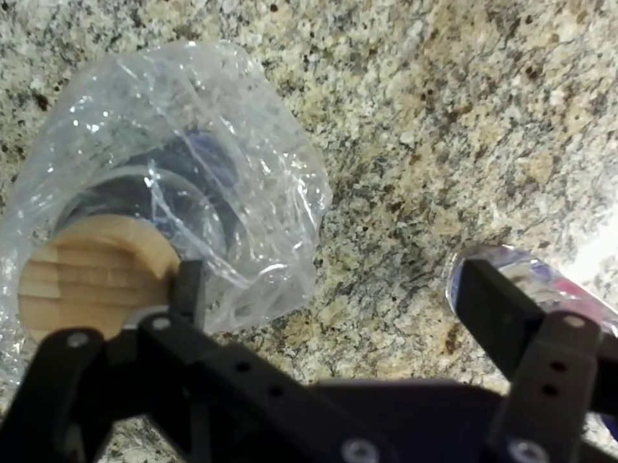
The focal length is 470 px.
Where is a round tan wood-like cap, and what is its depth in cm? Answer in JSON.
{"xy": [98, 274], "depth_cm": 14.3}
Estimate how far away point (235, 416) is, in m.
0.084
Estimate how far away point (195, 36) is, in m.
0.331
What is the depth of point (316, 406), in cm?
7.9
